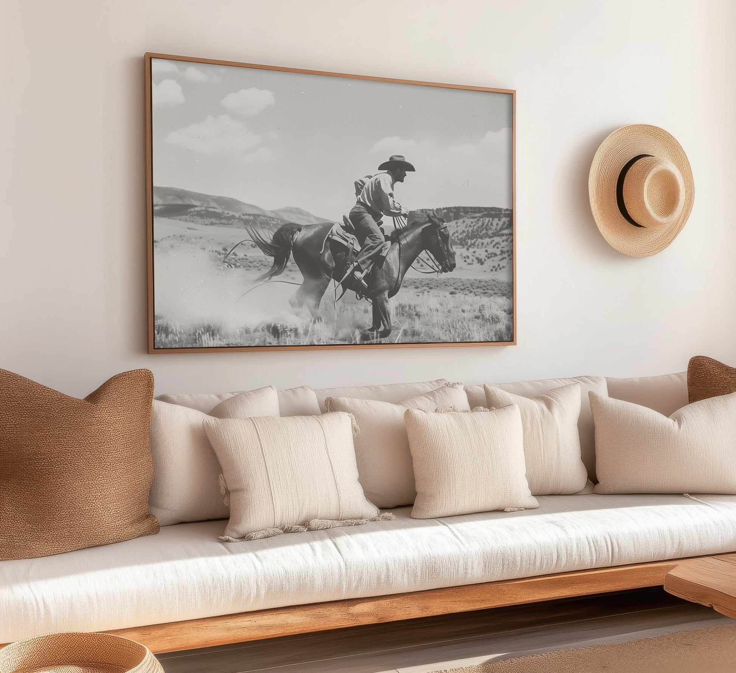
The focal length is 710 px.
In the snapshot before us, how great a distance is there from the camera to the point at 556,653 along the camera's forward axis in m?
2.16

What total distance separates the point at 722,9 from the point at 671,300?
4.90 ft

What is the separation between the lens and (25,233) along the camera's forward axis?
8.50 ft

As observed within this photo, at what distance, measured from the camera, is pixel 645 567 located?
7.63 ft

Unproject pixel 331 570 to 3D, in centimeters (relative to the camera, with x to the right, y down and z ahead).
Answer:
(-10, 67, 203)

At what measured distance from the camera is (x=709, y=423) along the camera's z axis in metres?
2.67

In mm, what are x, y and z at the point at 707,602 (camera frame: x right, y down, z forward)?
(842, 661, 1759)

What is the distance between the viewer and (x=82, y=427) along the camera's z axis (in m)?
2.12

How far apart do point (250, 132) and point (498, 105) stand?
1.14 m

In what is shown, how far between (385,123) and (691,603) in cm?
226

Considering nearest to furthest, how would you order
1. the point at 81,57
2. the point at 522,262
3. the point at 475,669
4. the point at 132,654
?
1. the point at 132,654
2. the point at 475,669
3. the point at 81,57
4. the point at 522,262

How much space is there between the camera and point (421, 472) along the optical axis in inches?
97.2

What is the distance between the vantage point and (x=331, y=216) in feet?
9.68

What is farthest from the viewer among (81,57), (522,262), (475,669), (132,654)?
(522,262)

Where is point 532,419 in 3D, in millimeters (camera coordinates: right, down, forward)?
(631, 318, 2719)

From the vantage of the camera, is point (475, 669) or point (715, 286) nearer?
point (475, 669)

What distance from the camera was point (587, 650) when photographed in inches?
85.6

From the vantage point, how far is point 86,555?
200cm

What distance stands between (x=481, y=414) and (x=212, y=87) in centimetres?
163

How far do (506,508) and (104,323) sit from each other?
1637 mm

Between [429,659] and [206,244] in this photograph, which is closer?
[429,659]

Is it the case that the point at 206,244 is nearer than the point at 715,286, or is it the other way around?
the point at 206,244

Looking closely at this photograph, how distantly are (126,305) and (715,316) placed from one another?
283cm
